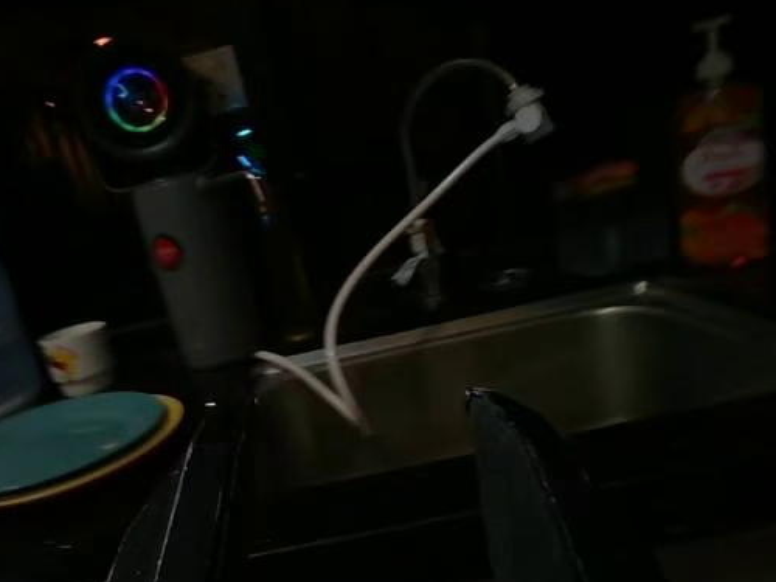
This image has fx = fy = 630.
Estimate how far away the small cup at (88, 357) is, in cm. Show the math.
Physical span ≈ 7.9 cm
Edge pixels: (47, 367), (111, 353)
Span in the image = √((111 − 47)² + (367 − 353)²) = 66 px
Distance = focal length × physical span / span in the image = 630 × 7.9 / 66 = 75.4 cm
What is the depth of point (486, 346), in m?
0.80
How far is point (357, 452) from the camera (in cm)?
80.5
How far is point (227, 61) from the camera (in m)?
0.84
